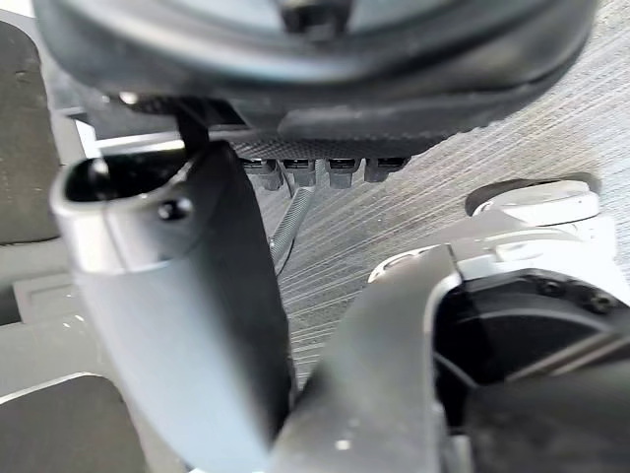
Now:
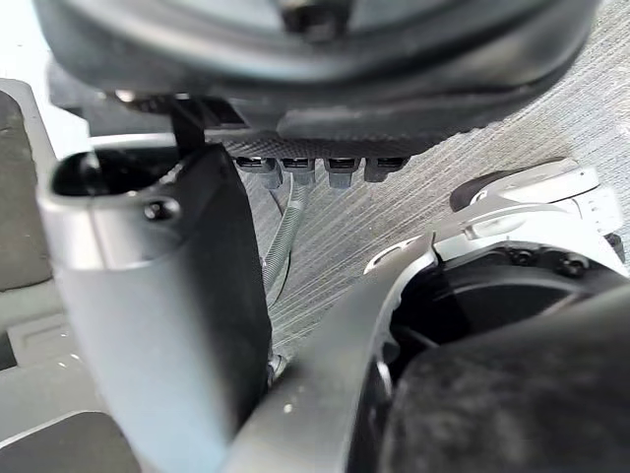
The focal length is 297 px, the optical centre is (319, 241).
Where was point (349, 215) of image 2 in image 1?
[360, 204]
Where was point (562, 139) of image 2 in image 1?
[590, 155]
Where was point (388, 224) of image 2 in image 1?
[398, 218]
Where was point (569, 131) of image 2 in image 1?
[599, 148]
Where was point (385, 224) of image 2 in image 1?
[395, 218]
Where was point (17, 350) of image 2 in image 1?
[22, 306]
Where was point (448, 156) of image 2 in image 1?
[470, 156]
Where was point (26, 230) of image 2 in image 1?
[38, 183]
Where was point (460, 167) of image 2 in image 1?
[480, 169]
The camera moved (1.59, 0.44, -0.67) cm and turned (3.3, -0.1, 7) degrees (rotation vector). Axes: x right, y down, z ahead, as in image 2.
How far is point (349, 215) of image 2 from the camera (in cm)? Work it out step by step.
In image 1: (360, 204)
Lens distortion: small
Without the rotation = (360, 204) rotated by (-3.3, 0.1, -7) degrees = (357, 217)
Shift in x = 357 − 349 = 8 px, too small to triangulate
Depth by eye ≈ 74.1 cm
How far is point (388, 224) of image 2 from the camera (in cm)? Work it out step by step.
In image 1: (398, 218)
Lens distortion: small
Without the rotation = (398, 218) rotated by (-3.3, 0.1, -7) degrees = (396, 226)
Shift in x = 396 − 388 = 8 px, too small to triangulate
Depth by eye ≈ 68.4 cm
